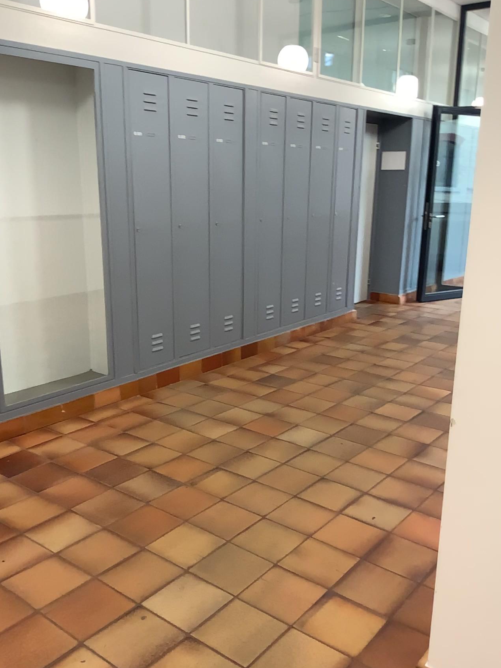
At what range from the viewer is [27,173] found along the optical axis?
13.0 ft

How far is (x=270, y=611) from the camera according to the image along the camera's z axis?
7.32ft

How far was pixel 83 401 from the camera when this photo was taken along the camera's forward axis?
4.16m

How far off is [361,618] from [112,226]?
9.28ft

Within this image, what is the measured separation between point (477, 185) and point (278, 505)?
1.91 m

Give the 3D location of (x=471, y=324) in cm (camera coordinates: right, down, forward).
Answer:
(55, -2, 158)

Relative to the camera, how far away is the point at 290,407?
13.9 ft

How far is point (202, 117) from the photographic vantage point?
459 cm

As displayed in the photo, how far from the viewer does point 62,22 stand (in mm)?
3663

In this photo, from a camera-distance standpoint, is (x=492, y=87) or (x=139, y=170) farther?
(x=139, y=170)

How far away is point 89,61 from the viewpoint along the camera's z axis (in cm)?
374

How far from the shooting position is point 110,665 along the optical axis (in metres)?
1.98

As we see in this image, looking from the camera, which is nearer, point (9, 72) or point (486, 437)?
point (486, 437)

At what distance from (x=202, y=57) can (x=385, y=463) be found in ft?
9.88

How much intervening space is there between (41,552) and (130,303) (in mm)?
2036

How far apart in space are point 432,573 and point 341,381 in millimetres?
2934

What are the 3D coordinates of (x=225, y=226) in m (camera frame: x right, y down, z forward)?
(-0.20, -0.85, 4.99)

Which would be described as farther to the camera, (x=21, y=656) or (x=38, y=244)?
(x=38, y=244)

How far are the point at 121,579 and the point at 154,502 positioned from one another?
0.60 metres

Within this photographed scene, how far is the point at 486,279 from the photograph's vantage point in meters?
1.53

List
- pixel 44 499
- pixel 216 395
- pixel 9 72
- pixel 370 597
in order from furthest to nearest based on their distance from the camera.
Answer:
pixel 216 395, pixel 9 72, pixel 44 499, pixel 370 597

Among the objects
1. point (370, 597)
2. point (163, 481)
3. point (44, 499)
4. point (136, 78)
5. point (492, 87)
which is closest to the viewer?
point (492, 87)

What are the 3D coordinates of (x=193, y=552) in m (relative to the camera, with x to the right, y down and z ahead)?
(-0.24, 0.90, 2.58)
